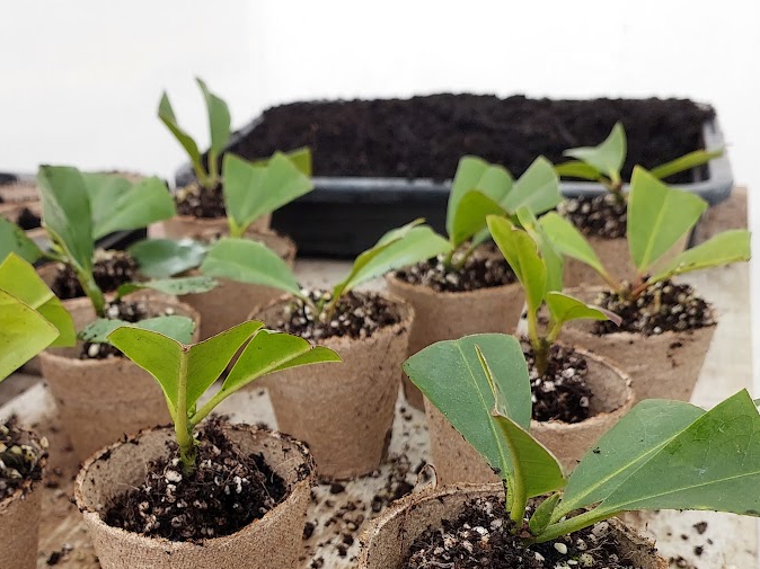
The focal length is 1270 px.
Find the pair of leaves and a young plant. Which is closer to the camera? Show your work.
Pair of leaves: pixel (213, 361), depth ≈ 37.9 cm
Young plant: pixel (328, 302), depth ≈ 51.7 cm
Compare the depths: 37.9 < 51.7
Answer: pair of leaves
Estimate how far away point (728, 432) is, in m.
0.328
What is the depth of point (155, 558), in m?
0.379
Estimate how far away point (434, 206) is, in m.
0.681
